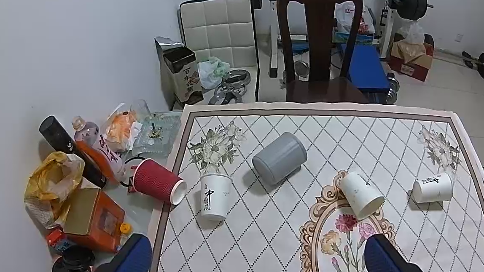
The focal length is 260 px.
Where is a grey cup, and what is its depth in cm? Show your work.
Position in the image: (283, 156)
Edge pixels: (259, 175), (301, 142)
Apparent size = √((301 − 259)² + (175 − 142)²) = 53 px
Actual size ≈ 11.6 cm
Depth = focal length × actual size / apparent size = 260 × 11.6 / 53 = 56.9 cm
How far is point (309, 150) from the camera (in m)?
0.637
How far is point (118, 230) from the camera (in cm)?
53.5
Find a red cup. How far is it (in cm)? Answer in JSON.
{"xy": [152, 179], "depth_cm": 54.2}
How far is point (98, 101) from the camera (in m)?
0.678
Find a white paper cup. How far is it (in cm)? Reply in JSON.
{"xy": [434, 188], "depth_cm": 47.9}
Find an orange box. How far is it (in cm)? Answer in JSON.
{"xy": [94, 220], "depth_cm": 45.0}
